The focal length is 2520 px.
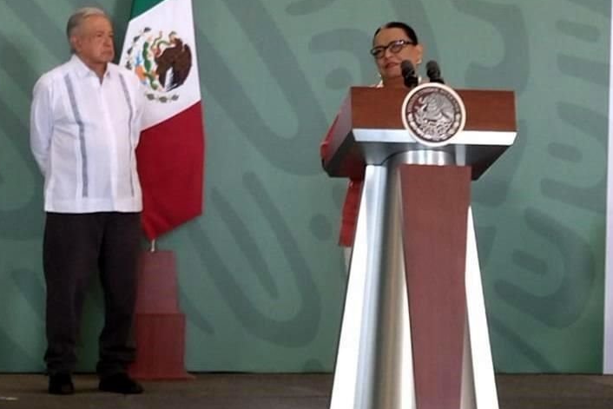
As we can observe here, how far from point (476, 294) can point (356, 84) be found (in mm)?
5369

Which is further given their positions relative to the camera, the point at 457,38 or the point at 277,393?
the point at 457,38

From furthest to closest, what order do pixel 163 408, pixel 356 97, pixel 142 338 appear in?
pixel 142 338 > pixel 163 408 > pixel 356 97

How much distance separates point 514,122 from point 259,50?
5.39 metres

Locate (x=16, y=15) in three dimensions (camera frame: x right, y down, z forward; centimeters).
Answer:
(-129, -84, 1124)

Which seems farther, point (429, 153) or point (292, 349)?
point (292, 349)

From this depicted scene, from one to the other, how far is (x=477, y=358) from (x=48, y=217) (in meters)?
3.91

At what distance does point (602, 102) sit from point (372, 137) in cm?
617

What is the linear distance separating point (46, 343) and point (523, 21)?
2786 mm

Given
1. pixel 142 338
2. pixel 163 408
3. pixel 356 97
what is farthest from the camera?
pixel 142 338

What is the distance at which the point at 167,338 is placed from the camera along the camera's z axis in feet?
35.6

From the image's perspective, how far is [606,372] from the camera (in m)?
12.3

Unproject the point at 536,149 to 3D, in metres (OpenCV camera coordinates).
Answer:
(1.11, -0.26, 12.14)

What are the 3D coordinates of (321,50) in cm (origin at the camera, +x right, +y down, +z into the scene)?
(7, -71, 1173)

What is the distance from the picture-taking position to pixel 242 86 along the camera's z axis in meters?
11.6

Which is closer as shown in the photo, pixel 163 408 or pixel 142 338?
pixel 163 408

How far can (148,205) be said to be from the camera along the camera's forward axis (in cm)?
1110

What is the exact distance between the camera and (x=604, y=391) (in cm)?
1076

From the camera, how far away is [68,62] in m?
10.7

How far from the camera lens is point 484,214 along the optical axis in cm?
1204

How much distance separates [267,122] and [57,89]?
1759 millimetres

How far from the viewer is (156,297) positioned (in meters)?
11.0

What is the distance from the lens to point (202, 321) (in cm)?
1160
